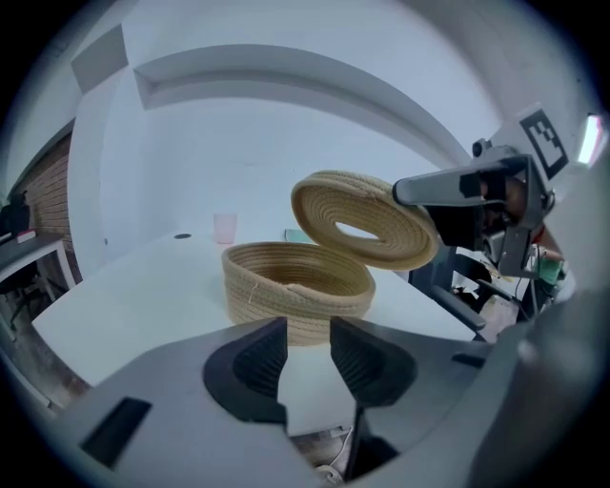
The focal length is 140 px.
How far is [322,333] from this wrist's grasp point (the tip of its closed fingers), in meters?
0.070

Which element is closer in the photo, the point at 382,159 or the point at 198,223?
the point at 198,223

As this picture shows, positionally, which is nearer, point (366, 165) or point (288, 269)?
point (288, 269)

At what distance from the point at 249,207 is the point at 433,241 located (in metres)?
0.584

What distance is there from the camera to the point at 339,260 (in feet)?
0.814

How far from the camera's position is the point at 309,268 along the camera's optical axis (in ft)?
0.869

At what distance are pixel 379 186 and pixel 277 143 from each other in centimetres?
52.8

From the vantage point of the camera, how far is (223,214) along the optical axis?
0.419m

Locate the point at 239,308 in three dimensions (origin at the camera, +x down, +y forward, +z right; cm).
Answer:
(8.3, 16.6, -8.6)

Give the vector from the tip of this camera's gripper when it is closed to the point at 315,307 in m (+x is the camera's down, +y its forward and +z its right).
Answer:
(0.011, 0.027, 0.001)

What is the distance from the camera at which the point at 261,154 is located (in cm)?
49.5

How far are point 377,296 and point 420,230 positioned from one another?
7.77 inches

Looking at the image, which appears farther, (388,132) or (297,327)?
(388,132)

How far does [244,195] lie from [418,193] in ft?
1.885

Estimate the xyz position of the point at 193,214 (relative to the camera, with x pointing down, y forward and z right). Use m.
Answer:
(-0.121, 0.505, -0.477)

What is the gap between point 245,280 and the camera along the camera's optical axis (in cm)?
14.5

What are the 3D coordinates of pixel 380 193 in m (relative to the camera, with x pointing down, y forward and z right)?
(-0.049, 0.129, 0.073)

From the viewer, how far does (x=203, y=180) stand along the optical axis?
0.474m

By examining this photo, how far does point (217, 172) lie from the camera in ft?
1.566

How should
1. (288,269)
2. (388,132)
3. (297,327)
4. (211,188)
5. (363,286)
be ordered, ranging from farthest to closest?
(388,132) > (211,188) > (288,269) > (363,286) > (297,327)

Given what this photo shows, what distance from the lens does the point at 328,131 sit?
20.09 inches

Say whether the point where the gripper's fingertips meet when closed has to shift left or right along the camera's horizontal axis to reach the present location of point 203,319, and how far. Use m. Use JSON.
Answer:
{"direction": "left", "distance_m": 0.155}

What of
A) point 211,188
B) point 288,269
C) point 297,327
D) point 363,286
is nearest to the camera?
point 297,327

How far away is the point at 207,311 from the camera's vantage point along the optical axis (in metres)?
0.181

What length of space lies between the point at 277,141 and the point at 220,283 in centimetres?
53.9

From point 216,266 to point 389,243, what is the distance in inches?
13.88

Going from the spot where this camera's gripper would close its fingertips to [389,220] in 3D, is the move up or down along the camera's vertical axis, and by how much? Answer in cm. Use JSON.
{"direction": "up", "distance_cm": 7.9}
